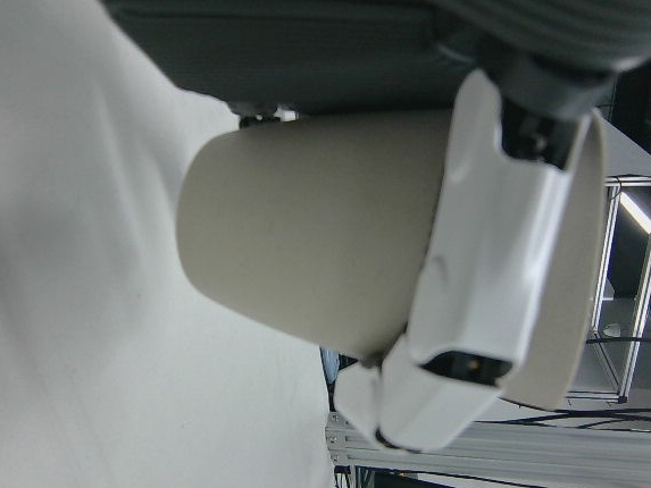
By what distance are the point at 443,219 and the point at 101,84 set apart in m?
0.188

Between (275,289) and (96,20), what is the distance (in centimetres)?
16.1

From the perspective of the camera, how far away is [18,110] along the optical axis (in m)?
0.175

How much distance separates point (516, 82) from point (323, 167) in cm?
5.2

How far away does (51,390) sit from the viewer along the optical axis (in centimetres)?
18.9

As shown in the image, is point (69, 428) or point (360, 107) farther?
point (69, 428)

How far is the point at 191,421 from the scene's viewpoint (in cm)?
29.8

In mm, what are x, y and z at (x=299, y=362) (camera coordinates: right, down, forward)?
(-27, 122, 537)

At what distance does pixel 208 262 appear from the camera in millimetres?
134

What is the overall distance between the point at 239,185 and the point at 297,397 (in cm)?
43.3

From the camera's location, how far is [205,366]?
1.041 feet

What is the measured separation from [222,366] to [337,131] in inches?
10.18

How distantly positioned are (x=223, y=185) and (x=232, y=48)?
0.170ft

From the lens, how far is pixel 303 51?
3.20 inches

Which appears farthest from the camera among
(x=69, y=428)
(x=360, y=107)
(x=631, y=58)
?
(x=69, y=428)

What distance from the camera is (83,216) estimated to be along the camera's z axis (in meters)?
0.207

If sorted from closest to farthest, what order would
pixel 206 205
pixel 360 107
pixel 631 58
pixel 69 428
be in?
pixel 631 58 → pixel 360 107 → pixel 206 205 → pixel 69 428

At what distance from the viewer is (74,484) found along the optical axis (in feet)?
0.659

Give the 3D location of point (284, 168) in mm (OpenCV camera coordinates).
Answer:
(-9, -17, 121)

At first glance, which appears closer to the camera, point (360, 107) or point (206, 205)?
point (360, 107)

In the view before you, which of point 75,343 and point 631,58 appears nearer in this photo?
point 631,58

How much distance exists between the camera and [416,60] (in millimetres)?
80

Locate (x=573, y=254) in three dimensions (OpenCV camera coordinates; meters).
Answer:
(0.043, 0.002, 0.091)
